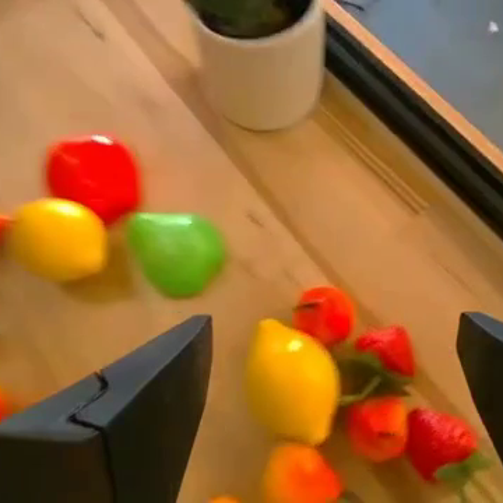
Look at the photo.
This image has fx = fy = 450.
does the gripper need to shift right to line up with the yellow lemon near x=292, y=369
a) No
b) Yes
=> a) No
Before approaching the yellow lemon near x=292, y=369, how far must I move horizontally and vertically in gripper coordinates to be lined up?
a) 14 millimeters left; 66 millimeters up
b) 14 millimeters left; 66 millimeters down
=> b) 14 millimeters left; 66 millimeters down
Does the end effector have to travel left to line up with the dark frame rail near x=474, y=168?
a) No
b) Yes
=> a) No
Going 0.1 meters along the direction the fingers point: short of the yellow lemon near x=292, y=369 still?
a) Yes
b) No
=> b) No
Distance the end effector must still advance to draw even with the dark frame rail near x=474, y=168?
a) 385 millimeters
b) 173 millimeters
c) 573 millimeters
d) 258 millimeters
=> b) 173 millimeters
